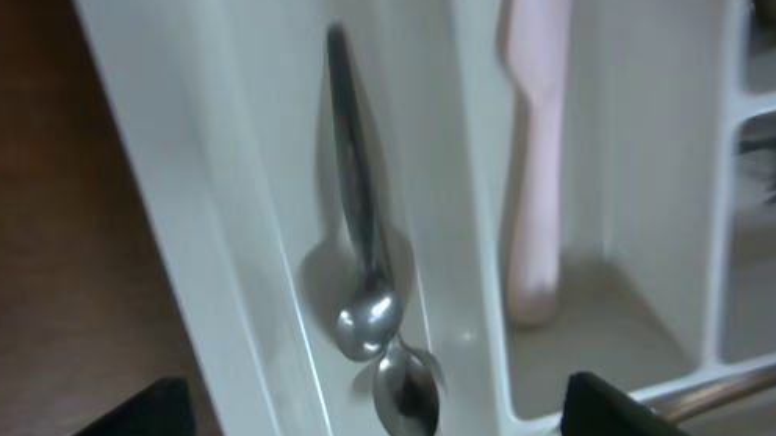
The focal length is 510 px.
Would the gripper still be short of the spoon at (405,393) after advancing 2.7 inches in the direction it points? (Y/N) Y
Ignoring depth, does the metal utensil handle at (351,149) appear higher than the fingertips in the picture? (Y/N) Y.
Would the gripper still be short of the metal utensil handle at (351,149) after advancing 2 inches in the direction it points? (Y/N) Y
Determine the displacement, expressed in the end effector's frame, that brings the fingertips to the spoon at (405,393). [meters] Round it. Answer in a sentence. You'd move 0.01 meters to the right, 0.09 meters down and 0.09 meters forward.
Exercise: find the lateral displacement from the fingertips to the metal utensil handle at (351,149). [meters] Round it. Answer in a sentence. The side offset from the fingertips to the metal utensil handle at (351,149) works out to 0.01 meters to the left.
